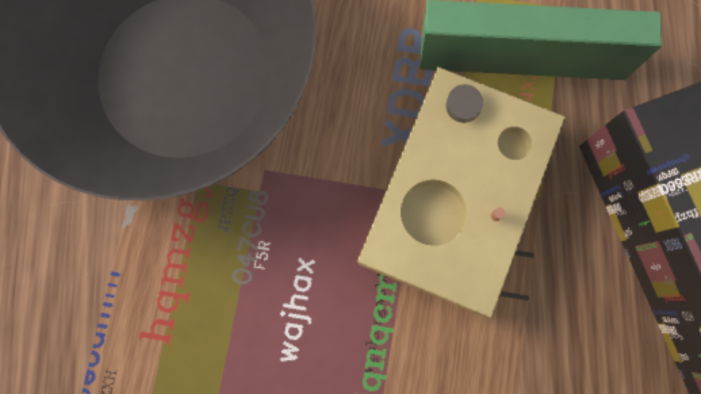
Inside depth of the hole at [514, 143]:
1 centimetre
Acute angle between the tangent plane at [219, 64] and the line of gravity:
90°
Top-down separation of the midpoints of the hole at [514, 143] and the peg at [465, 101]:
3 centimetres
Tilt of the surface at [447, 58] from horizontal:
90°
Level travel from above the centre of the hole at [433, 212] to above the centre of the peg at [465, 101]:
5 centimetres
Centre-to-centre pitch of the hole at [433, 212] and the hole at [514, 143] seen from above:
5 centimetres
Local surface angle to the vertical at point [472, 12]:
90°
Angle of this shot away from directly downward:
9°
